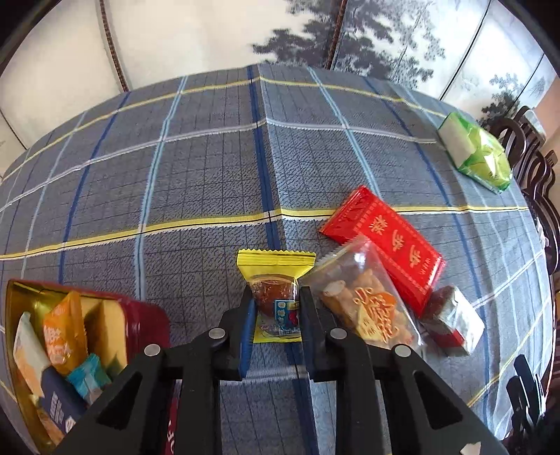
> distance from camera to the red packet @ [385, 242] in meters?
0.149
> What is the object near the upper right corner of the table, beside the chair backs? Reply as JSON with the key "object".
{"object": "green and white snack packet"}
> Is the small silver-red pack @ [455, 322] farther from the camera than the open red toffee tin @ [140, 315], or is it the other way around?
small silver-red pack
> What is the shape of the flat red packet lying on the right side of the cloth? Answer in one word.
Rectangular
> Distance between the small yellow-wrapped candy @ [277, 280] and the spot at pixel [206, 163] please
(in meters)
0.127
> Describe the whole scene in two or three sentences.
A black gripper reaches in from the bottom over a table covered with a grey plaid cloth, with its fingers at a small yellow-edged packet. Several other snack packets lie to the right, and an open red container holding wrapped items sits at the lower left. Dark chair backs show at the right edge, and a pale surface with dark plant-like patterns is at the top.
